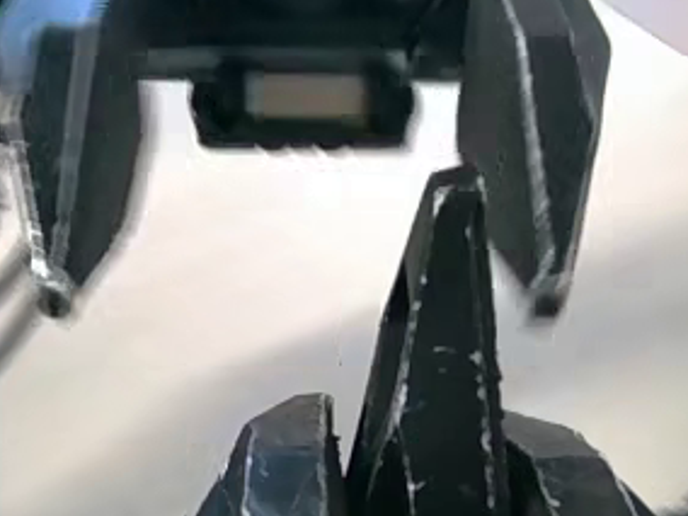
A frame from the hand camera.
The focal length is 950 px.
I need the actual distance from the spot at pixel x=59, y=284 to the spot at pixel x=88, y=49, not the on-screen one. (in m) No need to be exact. Close to 0.03 m.
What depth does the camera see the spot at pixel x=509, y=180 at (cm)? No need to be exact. The depth is 13 cm.
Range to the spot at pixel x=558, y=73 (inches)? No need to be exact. The depth is 5 in.
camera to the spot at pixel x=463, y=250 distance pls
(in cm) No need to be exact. I'd estimate 8 cm.
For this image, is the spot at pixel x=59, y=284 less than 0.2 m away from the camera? Yes
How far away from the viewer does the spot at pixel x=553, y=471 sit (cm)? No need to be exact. It's 8 cm away.
